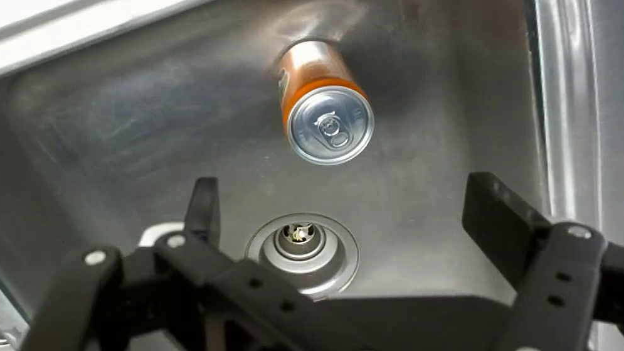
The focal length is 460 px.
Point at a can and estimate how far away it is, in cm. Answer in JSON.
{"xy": [328, 115], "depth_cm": 28.0}
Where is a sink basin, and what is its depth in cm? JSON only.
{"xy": [66, 149], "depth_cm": 39.3}
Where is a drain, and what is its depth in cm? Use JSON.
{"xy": [303, 245], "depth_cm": 50.0}
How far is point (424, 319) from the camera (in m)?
0.09
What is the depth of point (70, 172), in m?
0.40
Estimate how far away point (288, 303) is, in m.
0.09
